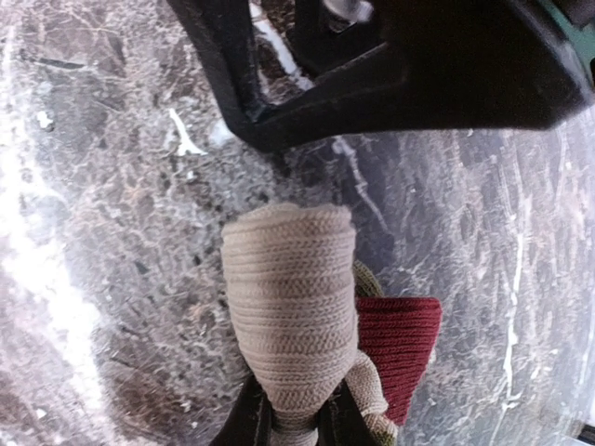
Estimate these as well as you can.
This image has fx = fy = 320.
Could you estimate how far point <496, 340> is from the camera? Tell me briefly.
15.8 cm or so.
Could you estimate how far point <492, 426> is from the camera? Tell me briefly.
16.8 cm or so.
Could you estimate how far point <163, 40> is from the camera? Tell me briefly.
8.7 cm or so.
